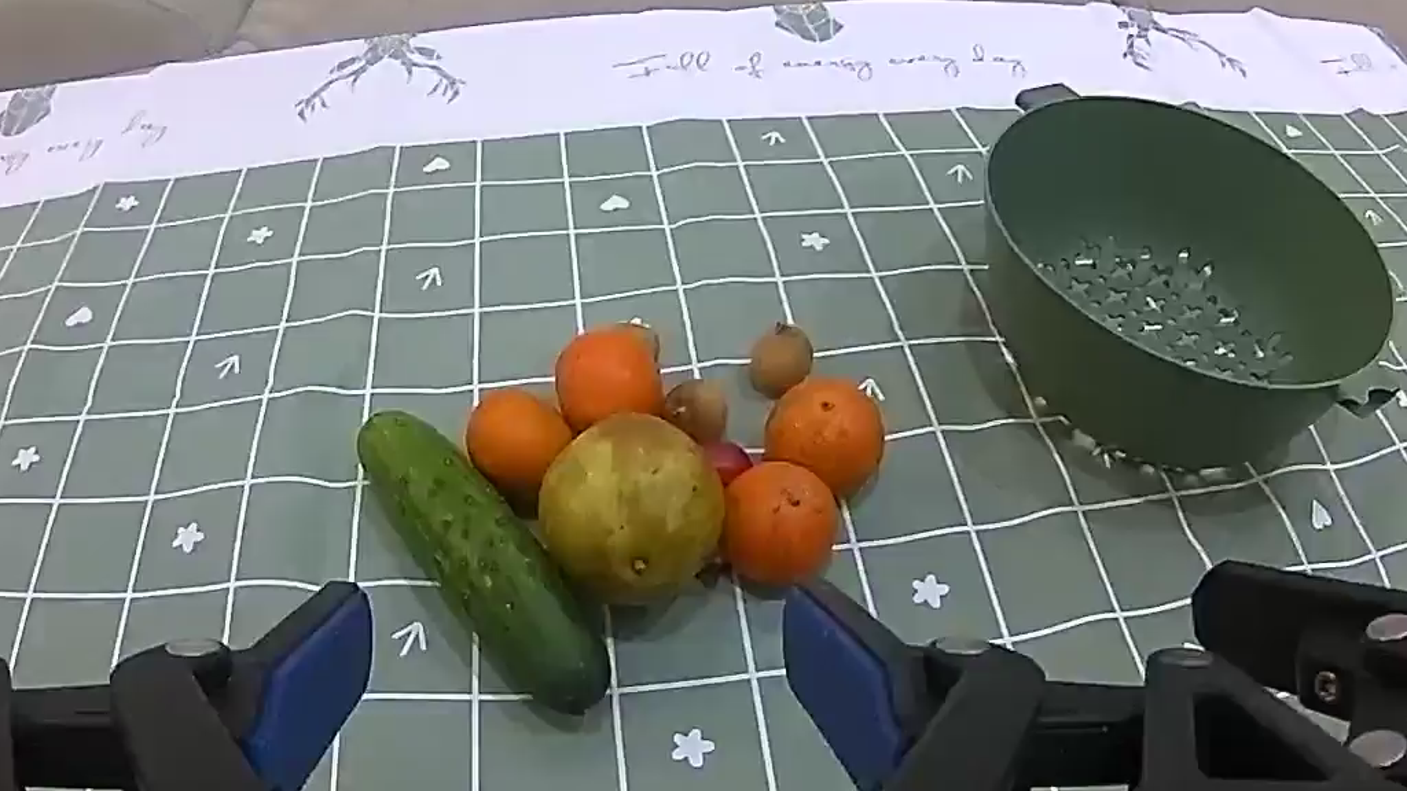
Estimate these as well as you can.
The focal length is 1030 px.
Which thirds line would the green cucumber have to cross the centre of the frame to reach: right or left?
Right

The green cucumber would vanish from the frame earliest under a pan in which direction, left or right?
Right

